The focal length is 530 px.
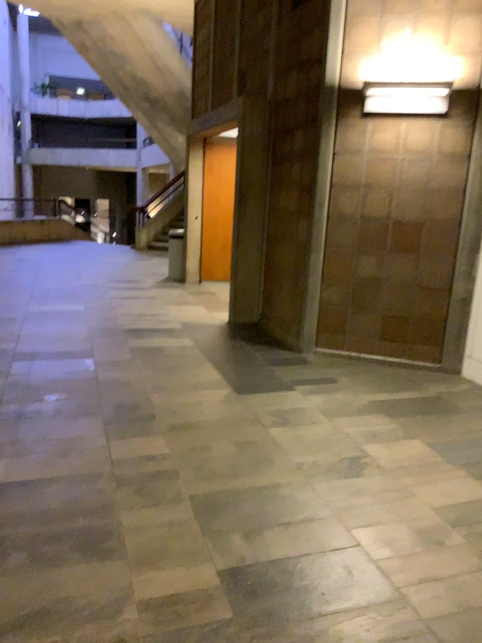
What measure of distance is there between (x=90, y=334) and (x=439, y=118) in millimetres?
3475

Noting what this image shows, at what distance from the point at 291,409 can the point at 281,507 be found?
1.15 m

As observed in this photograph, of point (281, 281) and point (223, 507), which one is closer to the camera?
point (223, 507)

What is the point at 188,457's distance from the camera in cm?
280

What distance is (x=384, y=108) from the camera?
13.6 ft

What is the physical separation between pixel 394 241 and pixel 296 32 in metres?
2.00

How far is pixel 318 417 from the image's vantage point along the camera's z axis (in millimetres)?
3414

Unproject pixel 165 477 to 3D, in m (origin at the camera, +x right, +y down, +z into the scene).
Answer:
(-0.36, 0.79, 2.59)

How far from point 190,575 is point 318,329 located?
299 cm

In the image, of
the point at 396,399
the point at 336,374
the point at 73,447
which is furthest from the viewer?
the point at 336,374

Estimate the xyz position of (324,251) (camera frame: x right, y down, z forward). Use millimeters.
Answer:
(710, -535, 4523)

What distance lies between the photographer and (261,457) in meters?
2.84

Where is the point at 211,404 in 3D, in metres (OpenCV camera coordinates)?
(-0.19, 0.59, 3.51)

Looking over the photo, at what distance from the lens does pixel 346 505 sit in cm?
244

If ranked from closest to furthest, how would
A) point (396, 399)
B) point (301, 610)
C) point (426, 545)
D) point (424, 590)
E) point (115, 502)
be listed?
point (301, 610), point (424, 590), point (426, 545), point (115, 502), point (396, 399)

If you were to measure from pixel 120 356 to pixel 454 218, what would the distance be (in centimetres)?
288

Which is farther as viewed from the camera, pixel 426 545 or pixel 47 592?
pixel 426 545

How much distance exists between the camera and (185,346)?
4.76m

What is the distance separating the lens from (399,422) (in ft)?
11.2

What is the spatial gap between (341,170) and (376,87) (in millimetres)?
666

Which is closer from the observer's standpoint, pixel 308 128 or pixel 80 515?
pixel 80 515

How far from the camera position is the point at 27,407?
10.9 ft

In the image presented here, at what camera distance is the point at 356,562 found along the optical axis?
2047 mm
